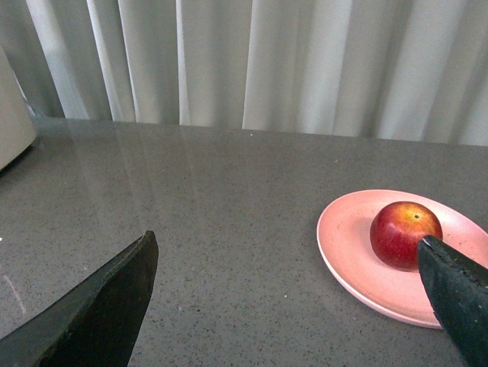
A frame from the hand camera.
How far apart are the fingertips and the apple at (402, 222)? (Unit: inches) Around 12.2 inches.
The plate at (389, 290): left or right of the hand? Right.
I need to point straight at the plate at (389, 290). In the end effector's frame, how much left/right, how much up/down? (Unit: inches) Right: 5.8 inches, then down: 9.0 inches.
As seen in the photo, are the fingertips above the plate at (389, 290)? Yes.
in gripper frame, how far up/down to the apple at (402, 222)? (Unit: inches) Down: 6.2 inches.
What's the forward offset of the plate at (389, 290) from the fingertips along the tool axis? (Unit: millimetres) Around 178 millimetres.
